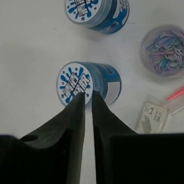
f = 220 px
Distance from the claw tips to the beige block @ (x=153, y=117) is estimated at 0.152 m.
